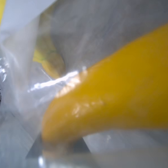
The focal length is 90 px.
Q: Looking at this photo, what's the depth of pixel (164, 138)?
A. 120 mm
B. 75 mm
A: A
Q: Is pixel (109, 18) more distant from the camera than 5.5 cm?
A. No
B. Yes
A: B
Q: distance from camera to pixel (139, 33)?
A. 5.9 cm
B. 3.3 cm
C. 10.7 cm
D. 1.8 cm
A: C
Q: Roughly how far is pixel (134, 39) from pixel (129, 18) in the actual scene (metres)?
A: 0.020 m
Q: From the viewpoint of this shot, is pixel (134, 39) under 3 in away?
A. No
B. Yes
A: A
